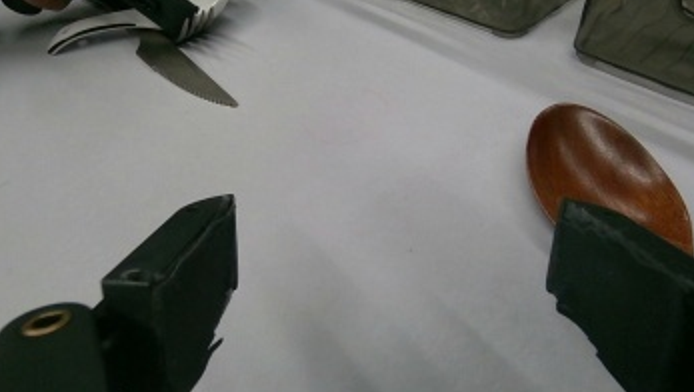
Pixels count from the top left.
(1) How far into the scene is the brown wooden spoon near (609, 173), counting from the camera? A rough figure will do.
Solution: 14 cm
(2) Which has the larger depth value, point (633, 215) or point (127, 81)?
Solution: Point (127, 81)
(3) Depth to point (285, 327), please. A rough figure will do.
Solution: 14 cm
(4) Does point (261, 127) or point (589, 331) sit farther from the camera?
Solution: Point (261, 127)
(5) If I drew a straight line from point (127, 81) to the brown wooden spoon near (609, 173), how long would it be? A rough figure will do.
Solution: 24 cm
(6) I need to know: is point (9, 189) over 10 cm from the camera? (Y/N)
Solution: Y
(7) Estimate the distance from the camera to point (369, 385). A rough figure will do.
Solution: 12 cm
(8) Roughly how far is point (369, 385) from point (9, 189) in the actual scene? A rough figure will do.
Solution: 19 cm
